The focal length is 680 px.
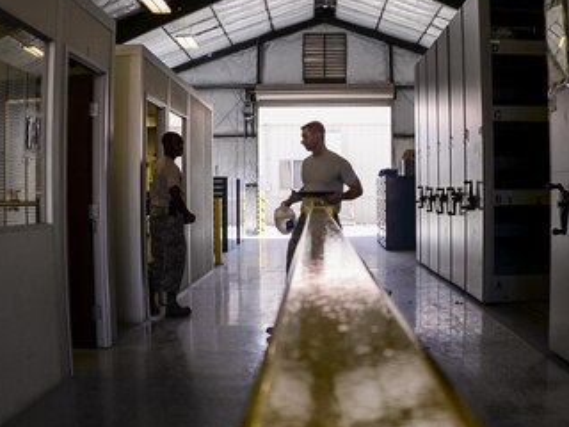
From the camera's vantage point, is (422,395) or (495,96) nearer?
(422,395)

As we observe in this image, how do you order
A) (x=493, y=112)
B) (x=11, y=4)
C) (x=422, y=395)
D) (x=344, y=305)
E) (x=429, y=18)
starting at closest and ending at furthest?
1. (x=422, y=395)
2. (x=344, y=305)
3. (x=11, y=4)
4. (x=493, y=112)
5. (x=429, y=18)

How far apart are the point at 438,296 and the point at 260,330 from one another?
2.18 m

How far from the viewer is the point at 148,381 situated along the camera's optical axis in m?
4.06

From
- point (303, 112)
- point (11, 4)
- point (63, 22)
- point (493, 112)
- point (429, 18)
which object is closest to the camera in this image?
point (11, 4)

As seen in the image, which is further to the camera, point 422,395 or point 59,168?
point 59,168

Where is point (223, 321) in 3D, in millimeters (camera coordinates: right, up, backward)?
(-534, -952, -6033)

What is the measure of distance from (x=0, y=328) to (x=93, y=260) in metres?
1.58

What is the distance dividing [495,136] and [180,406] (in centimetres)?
426

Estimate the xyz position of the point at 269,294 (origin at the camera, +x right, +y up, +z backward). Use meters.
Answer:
(-0.16, -0.89, -7.51)

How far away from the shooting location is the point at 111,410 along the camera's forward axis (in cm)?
354

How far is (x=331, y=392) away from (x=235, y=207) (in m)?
14.3

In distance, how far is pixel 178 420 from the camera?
3327 mm

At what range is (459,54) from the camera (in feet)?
22.2

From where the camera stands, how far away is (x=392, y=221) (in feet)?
40.5

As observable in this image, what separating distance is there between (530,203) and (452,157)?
1259 millimetres

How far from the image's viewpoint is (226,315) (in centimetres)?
629

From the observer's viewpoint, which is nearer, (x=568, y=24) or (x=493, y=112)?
(x=568, y=24)

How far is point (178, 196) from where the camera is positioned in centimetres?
619

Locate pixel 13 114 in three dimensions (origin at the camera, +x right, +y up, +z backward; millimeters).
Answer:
(-1473, 534, -3879)

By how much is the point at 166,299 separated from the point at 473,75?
350 cm

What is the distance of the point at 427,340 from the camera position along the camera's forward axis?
16.2 ft

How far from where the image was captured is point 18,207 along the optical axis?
12.6ft
